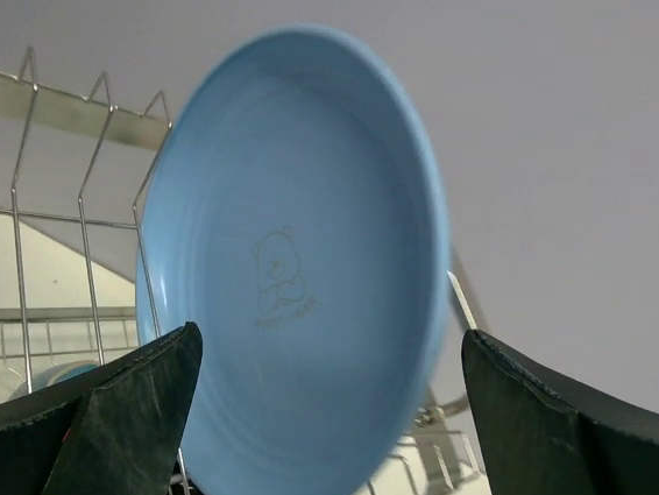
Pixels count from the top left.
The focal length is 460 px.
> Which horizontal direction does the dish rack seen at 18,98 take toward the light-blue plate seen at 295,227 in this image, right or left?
right
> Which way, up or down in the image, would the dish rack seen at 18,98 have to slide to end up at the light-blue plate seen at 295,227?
down
